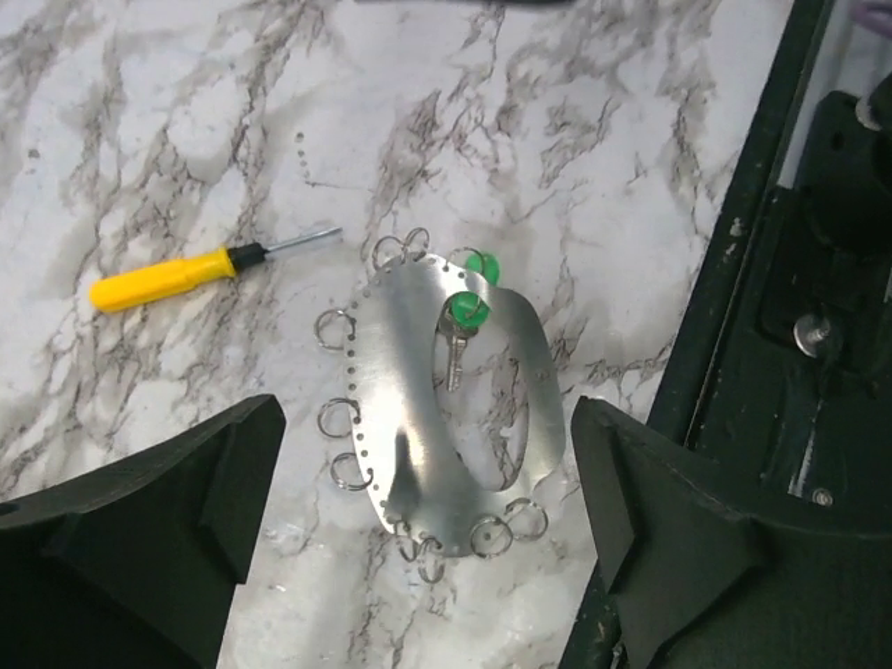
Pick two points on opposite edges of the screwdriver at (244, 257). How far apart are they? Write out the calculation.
Real span: about 14.6 cm
Edge pixels: (91, 300), (341, 231)
Apparent span = sqrt((341 - 91)^2 + (300 - 231)^2) = 259 px
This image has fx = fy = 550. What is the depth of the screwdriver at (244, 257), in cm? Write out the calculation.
Distance from the camera = focal length * real span / apparent span = 550 * 14.6 / 259 = 31.0 cm
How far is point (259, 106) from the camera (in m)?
0.36
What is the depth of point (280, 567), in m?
0.29
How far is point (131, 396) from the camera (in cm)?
30.6
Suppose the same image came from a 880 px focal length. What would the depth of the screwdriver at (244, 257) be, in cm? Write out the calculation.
Distance from the camera = focal length * real span / apparent span = 880 * 14.6 / 259 = 49.6 cm
